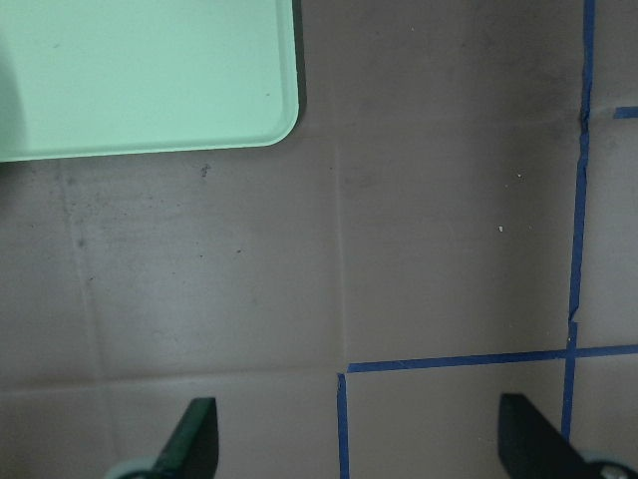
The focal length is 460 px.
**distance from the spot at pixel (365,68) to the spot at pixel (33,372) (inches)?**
17.5 inches

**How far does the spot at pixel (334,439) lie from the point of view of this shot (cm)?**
49.1 centimeters

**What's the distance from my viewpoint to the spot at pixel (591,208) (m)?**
0.447 meters

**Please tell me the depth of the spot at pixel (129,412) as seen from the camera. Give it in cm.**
47.9 centimeters

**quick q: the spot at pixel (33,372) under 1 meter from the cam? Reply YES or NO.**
YES

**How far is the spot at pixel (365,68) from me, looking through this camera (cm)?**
41.4 centimeters

